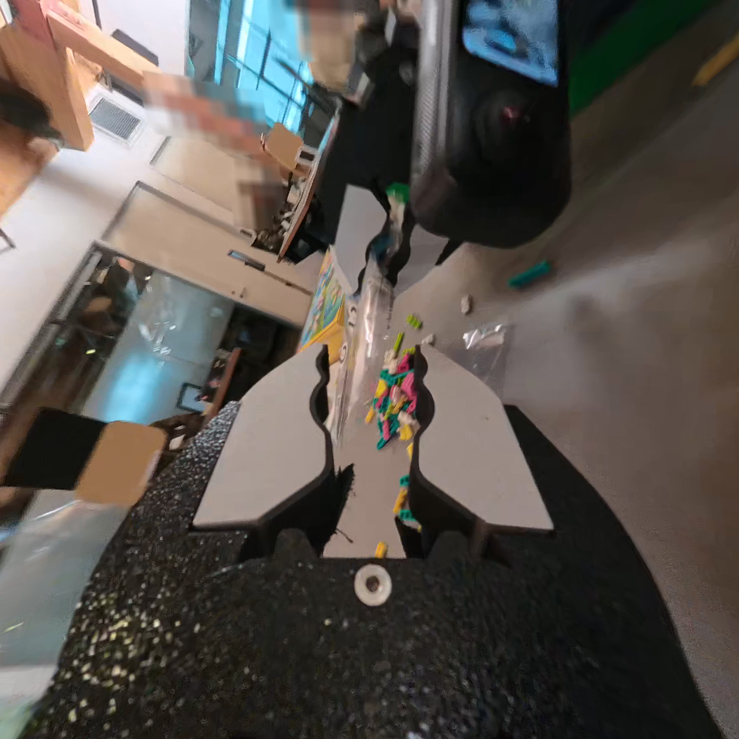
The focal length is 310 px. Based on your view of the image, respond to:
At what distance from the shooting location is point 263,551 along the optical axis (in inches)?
2.57

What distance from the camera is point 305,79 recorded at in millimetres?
4156

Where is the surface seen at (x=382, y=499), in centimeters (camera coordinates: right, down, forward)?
(1.3, 13.0, 31.1)

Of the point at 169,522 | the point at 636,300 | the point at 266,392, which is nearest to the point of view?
the point at 169,522

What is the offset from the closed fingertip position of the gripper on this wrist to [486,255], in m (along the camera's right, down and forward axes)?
(0.113, -0.101, 0.157)

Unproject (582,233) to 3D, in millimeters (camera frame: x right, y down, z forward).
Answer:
(149, -95, 217)

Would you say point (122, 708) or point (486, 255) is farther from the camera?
point (486, 255)

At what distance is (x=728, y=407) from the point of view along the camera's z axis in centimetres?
12.9

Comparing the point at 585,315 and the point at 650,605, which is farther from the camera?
the point at 585,315

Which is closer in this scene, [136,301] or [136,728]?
[136,728]

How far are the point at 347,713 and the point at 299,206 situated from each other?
287.7cm

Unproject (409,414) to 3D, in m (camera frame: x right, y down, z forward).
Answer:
(0.040, 0.046, 0.313)

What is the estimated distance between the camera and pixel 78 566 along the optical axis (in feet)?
9.15

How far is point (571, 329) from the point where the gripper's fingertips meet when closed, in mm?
143

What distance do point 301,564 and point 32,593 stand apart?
4.25 metres

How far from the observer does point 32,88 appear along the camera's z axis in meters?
2.90

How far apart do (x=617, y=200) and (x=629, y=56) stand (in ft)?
0.39

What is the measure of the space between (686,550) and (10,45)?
4.87 metres

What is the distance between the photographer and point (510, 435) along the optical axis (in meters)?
0.08

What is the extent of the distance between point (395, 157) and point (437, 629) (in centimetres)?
17.4

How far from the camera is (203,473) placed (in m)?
0.07

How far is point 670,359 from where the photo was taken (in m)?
0.15

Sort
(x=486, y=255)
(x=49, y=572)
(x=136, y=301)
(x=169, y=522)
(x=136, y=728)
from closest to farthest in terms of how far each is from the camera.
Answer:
1. (x=136, y=728)
2. (x=169, y=522)
3. (x=486, y=255)
4. (x=49, y=572)
5. (x=136, y=301)

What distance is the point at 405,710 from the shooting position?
0.125 feet

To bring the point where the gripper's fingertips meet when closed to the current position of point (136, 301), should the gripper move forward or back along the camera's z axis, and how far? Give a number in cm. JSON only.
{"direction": "forward", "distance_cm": 332.6}

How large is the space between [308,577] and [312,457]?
2.9 centimetres

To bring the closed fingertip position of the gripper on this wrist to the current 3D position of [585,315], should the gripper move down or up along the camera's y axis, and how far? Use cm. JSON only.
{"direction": "up", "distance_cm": 2.5}
